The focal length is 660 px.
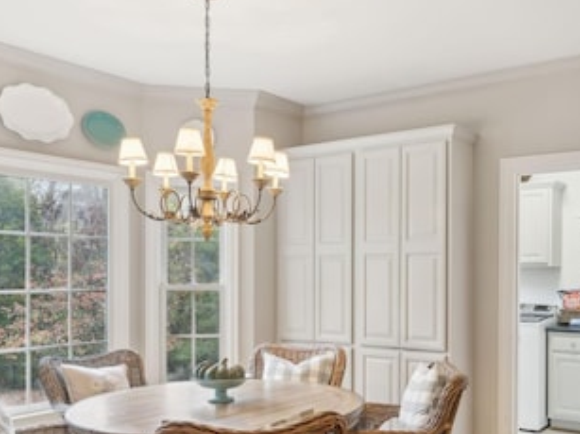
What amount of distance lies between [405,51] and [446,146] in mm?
641

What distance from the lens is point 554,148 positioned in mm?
4025

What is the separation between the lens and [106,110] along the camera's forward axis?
476 cm

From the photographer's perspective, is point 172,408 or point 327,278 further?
point 327,278

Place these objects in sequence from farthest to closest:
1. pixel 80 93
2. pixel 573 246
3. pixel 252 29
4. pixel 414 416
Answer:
1. pixel 573 246
2. pixel 80 93
3. pixel 252 29
4. pixel 414 416

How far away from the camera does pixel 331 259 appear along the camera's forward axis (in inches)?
186

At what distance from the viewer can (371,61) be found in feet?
13.8

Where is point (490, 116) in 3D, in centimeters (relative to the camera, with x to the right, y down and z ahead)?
(133, -67, 434)

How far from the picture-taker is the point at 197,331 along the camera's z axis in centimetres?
487

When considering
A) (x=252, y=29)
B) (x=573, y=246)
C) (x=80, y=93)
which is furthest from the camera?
(x=573, y=246)

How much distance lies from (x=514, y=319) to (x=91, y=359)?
102 inches

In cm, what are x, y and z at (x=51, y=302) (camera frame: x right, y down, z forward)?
(-149, 56, 442)

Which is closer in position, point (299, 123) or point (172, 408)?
point (172, 408)

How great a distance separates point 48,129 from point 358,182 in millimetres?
1970

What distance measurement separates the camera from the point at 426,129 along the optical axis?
14.0ft

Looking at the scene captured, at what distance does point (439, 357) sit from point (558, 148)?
151 cm

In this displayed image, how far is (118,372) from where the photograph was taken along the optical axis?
3.89 meters

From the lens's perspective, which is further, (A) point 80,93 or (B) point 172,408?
(A) point 80,93

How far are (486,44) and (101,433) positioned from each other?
2.88m

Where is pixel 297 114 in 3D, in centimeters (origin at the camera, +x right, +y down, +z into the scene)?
(8, -79, 533)

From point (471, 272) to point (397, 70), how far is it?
4.62 feet

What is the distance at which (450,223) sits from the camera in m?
4.14

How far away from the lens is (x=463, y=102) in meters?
4.48
